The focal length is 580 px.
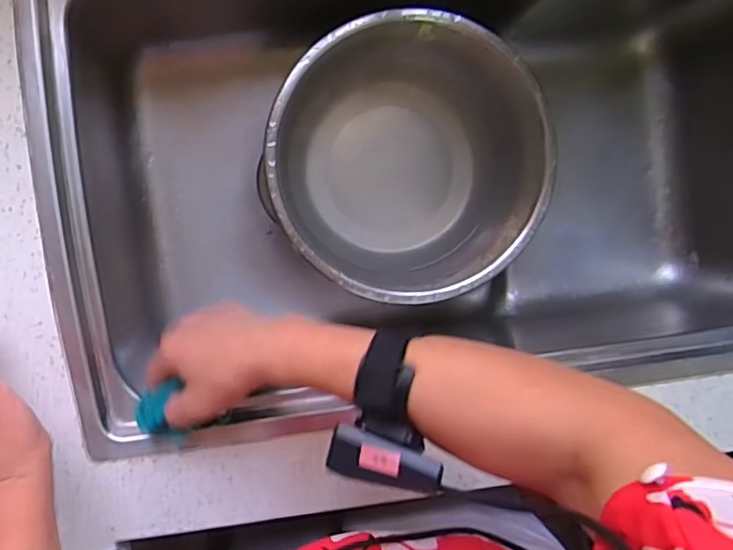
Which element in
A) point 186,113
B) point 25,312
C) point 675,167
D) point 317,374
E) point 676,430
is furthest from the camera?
point 675,167

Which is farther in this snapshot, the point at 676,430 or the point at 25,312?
the point at 25,312

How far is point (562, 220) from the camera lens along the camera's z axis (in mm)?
714

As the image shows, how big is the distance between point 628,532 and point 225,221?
0.531 metres

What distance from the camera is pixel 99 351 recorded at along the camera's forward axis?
1.528ft

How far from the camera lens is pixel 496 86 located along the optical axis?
2.064 ft

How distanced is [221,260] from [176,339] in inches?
11.41

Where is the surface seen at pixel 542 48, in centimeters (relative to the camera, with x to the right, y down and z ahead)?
(20.5, -27.4, 73.0)

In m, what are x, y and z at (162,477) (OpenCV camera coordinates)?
(-0.173, 0.169, 0.470)

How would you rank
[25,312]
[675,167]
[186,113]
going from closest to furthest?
[25,312] → [186,113] → [675,167]

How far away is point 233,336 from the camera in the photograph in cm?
40.2

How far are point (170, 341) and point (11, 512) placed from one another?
147 mm

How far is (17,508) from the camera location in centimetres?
33.8

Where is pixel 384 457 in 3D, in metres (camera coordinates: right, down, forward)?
(0.008, 0.111, 0.365)

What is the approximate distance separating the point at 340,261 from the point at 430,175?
156mm

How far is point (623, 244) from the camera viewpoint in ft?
2.408

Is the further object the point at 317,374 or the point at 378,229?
the point at 378,229

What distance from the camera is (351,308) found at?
2.405 feet

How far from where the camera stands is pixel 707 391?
0.553 metres

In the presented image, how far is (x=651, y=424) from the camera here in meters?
0.325

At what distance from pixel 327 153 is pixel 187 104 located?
175mm

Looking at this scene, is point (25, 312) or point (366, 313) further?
point (366, 313)

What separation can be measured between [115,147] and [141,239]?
0.352ft
